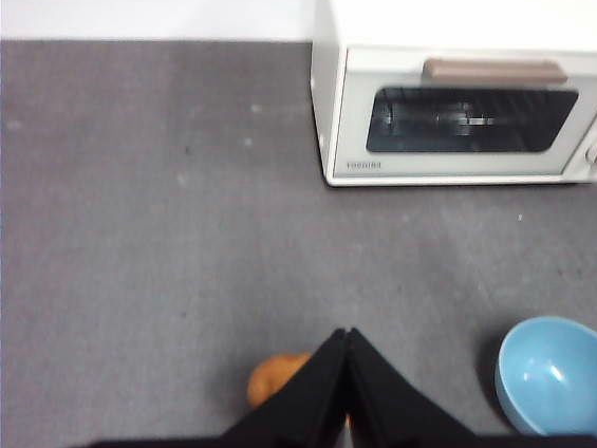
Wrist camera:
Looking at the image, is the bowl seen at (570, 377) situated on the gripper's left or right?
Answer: Right, no doubt.
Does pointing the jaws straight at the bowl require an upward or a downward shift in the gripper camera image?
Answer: Needs to go down.
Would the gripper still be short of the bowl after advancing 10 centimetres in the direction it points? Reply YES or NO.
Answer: YES
